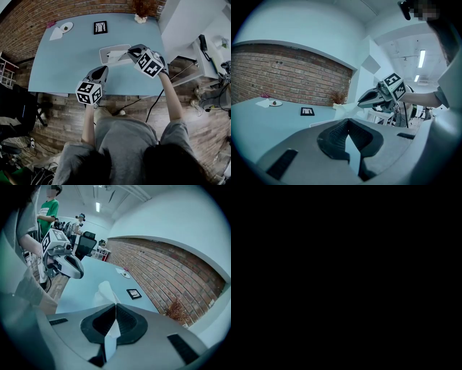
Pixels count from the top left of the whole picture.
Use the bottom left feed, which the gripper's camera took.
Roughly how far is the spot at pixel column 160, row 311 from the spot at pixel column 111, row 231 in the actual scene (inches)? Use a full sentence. A string stretched from the spot at pixel column 160, row 311 to the spot at pixel column 111, row 231 would measure 176.8 inches.
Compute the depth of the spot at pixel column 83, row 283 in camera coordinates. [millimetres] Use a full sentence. The spot at pixel column 83, row 283 has a depth from the camera of 351 millimetres.
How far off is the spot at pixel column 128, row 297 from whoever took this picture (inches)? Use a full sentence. The depth of the spot at pixel column 128, row 297 is 17.8 inches.
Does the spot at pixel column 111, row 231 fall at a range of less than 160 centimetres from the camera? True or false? false
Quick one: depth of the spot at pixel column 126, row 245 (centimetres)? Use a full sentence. The spot at pixel column 126, row 245 sits 129.0 centimetres from the camera.
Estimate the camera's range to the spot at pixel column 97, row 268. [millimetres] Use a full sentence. The spot at pixel column 97, row 268 has a depth from the camera of 606 millimetres.
